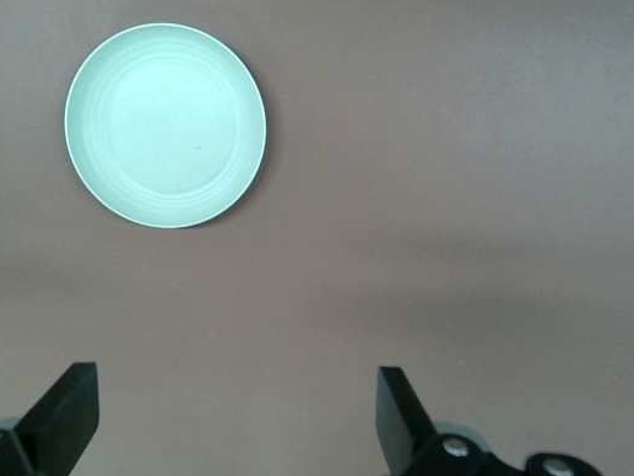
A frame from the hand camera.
How far does the green plate seen at (166, 124) sit from the gripper fingertips? A rough figure will do.
about 426 mm
